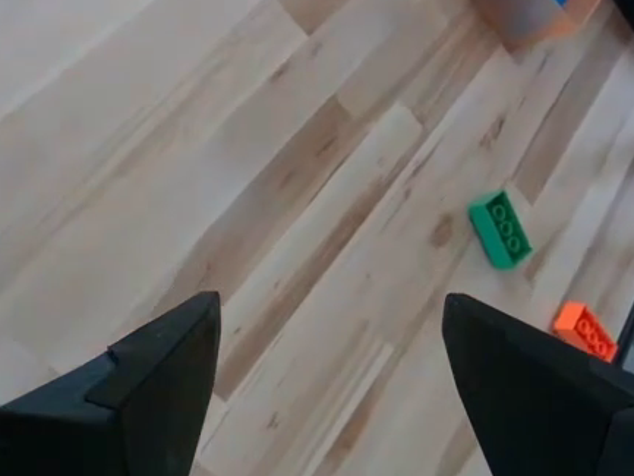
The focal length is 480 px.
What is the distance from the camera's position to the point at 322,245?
366mm

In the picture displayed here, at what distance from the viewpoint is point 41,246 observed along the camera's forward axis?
0.277 meters

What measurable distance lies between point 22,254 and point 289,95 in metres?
0.214

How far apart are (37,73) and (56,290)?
0.134 m

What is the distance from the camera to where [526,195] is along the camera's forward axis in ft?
1.569

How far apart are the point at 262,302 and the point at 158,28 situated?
0.204m

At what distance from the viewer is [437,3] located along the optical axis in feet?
1.462

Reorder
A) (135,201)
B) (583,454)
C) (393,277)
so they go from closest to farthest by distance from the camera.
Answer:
(583,454), (135,201), (393,277)

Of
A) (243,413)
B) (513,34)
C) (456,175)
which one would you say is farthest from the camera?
(513,34)

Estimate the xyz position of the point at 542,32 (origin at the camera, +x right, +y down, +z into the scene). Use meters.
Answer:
(0.210, -0.192, 0.447)

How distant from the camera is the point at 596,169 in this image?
0.536 metres

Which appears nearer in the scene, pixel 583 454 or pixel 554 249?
pixel 583 454

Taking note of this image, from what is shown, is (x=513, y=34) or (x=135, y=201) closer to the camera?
(x=135, y=201)

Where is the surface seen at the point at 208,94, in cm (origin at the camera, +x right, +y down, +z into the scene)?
(-7.7, -10.2, 33.4)

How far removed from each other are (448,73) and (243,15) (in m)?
0.200

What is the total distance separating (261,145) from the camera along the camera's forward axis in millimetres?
349

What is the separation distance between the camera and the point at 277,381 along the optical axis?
34.0 centimetres

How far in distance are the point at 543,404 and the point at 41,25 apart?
1.105 ft

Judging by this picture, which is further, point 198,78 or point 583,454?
point 198,78

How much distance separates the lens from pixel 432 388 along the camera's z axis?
0.403m

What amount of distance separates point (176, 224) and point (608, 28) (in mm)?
565

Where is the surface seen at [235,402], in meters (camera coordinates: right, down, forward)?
(-0.057, 0.113, 0.324)

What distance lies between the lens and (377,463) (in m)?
0.372
